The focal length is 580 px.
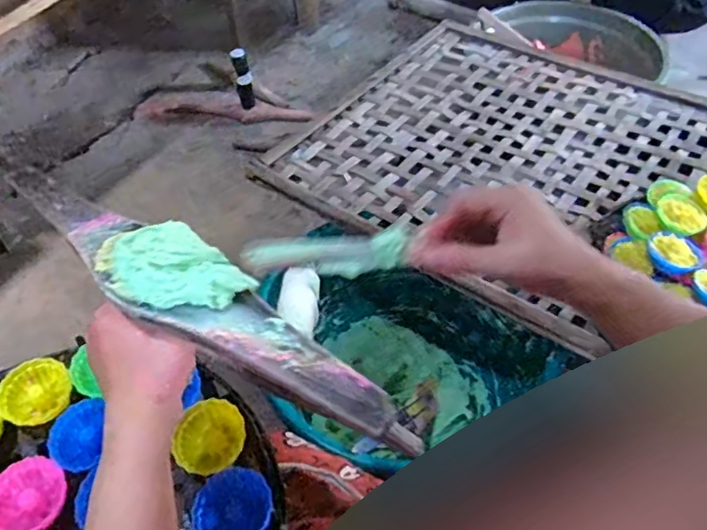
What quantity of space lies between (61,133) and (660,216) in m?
1.332

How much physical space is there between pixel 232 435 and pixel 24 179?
1111 millimetres

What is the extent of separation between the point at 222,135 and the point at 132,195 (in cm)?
24.9

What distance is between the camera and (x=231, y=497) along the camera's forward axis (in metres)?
0.461

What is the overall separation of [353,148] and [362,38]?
71.6 centimetres

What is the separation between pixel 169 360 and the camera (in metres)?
0.338

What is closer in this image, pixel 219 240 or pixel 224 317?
pixel 224 317

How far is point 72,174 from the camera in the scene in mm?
1252

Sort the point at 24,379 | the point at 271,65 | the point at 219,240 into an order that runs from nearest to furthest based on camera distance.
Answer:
1. the point at 24,379
2. the point at 219,240
3. the point at 271,65

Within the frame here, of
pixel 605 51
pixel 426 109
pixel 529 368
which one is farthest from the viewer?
pixel 605 51

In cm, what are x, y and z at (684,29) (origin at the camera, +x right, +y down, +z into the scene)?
(79.4, -56.6, 139.2)

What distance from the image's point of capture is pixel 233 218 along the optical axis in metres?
1.193

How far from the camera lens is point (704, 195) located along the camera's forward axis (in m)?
0.761

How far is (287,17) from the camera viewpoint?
1558 mm

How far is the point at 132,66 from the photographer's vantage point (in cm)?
157.2

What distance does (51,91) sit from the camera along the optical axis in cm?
151.2

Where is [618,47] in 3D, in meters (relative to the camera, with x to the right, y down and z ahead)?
(0.602, -0.495, 1.315)

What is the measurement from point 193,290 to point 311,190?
59.5 centimetres

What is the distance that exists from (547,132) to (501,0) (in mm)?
777

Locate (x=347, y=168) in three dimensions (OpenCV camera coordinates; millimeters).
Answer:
(-10, -156, 927)

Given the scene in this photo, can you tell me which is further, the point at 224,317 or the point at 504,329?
the point at 504,329

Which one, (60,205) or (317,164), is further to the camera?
(317,164)

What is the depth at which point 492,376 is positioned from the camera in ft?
3.105
